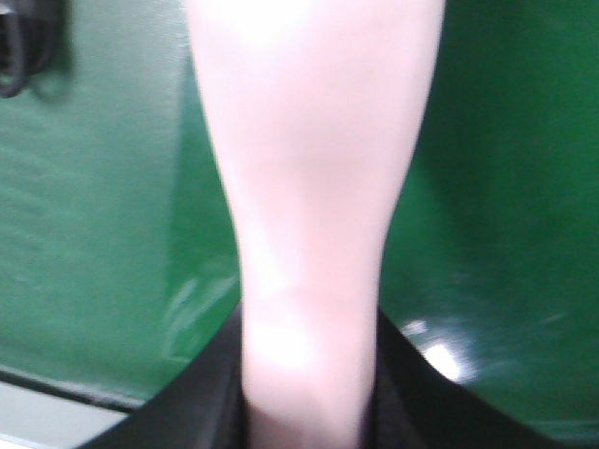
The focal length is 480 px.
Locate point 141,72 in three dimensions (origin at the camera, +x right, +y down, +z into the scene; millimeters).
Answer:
(-65, -63, 197)

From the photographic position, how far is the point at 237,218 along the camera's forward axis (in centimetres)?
8.8

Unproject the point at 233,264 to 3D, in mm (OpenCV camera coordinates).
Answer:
(-30, 18, 217)

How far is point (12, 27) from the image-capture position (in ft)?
0.593

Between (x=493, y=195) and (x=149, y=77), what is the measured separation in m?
0.148

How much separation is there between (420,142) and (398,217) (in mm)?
32

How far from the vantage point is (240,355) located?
8.9 centimetres

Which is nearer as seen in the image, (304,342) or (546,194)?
(304,342)

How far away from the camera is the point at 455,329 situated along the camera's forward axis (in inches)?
8.38

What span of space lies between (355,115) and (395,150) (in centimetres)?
1.0

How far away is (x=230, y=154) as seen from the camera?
82mm

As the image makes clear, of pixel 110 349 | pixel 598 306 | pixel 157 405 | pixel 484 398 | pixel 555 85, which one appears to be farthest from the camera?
pixel 110 349

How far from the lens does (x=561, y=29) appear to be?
6.69 inches

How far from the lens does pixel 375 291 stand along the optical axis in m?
0.091

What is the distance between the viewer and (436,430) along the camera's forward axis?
69mm

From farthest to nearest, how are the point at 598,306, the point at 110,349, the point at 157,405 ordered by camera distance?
the point at 110,349 > the point at 598,306 > the point at 157,405

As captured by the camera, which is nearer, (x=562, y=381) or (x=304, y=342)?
(x=304, y=342)

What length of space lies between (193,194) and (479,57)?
5.02 inches

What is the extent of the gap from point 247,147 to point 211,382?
0.040 metres

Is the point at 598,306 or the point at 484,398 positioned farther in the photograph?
the point at 484,398

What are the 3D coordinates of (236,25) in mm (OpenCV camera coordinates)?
(-10, -30, 72)

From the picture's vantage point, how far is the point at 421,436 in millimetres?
67

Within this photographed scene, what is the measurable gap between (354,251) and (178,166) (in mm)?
141
